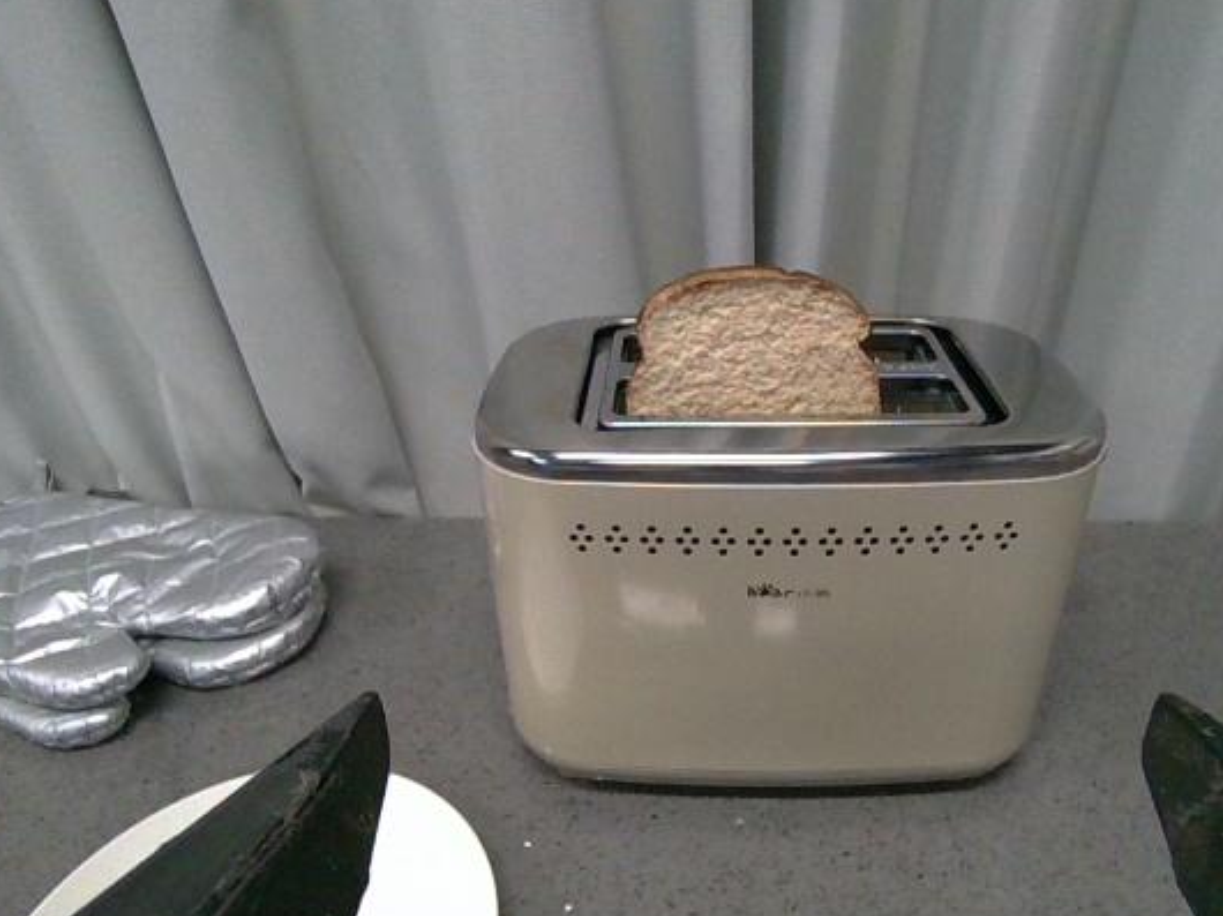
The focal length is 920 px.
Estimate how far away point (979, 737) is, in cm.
40.0
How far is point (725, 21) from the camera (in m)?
0.477
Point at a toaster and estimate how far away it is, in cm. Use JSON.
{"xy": [746, 603], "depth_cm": 35.7}
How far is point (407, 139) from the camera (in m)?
0.524
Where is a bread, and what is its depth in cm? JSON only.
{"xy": [741, 340], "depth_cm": 36.7}
